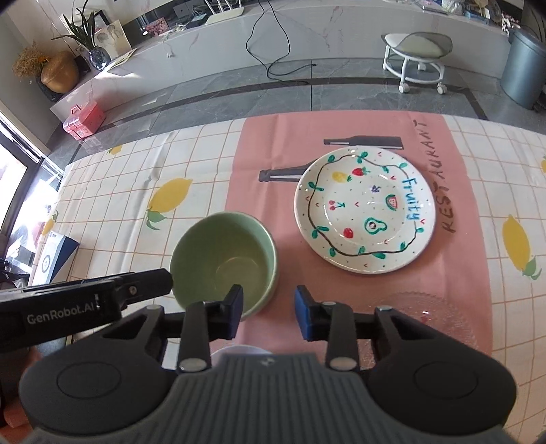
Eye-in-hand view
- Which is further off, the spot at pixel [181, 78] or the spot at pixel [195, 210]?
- I think the spot at pixel [181, 78].
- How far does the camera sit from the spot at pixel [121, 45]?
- That's 1114 millimeters.
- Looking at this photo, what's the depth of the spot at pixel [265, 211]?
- That's 277 millimeters.
